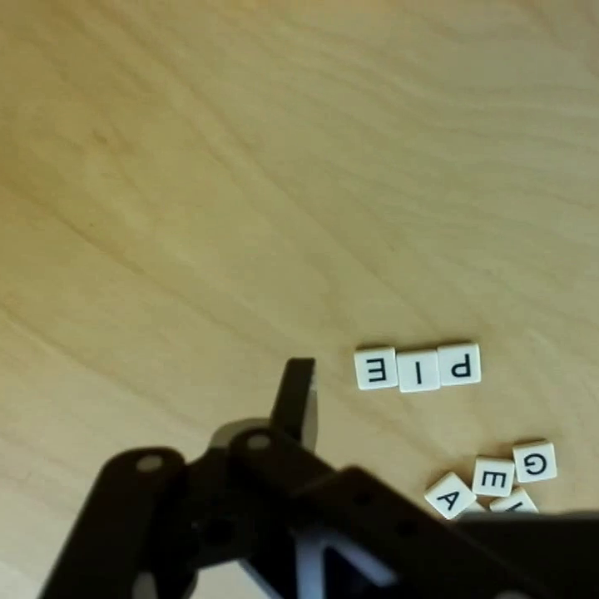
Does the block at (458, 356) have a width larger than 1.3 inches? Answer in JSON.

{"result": false}

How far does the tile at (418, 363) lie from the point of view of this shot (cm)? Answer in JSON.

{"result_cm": 27.6}

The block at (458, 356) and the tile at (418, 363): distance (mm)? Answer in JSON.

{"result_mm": 19}

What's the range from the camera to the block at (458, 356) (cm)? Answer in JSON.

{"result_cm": 27.5}

